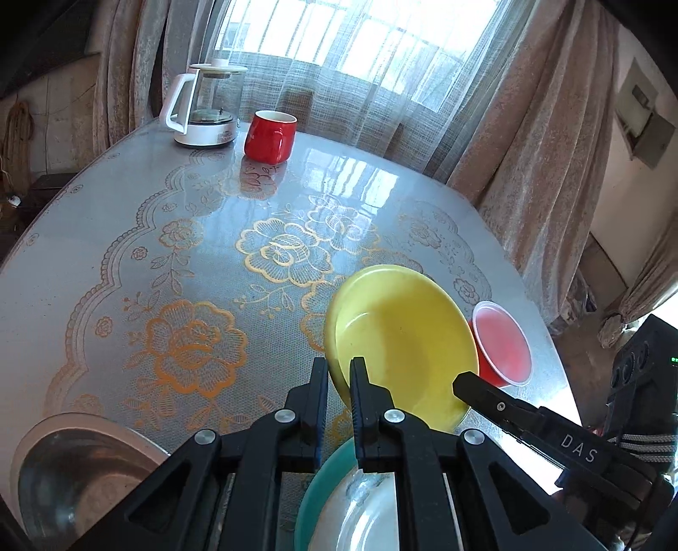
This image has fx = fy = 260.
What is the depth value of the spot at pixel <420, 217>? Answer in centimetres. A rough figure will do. Around 48 centimetres.
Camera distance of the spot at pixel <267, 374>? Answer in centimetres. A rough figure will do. 20 centimetres or so.
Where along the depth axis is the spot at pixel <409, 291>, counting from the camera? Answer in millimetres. 176 millimetres or so.
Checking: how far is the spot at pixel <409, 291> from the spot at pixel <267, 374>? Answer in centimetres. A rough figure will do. The distance is about 13 centimetres.
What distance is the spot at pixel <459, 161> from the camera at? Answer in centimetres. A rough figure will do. It's roughly 79 centimetres from the lens.
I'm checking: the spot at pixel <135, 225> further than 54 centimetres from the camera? no
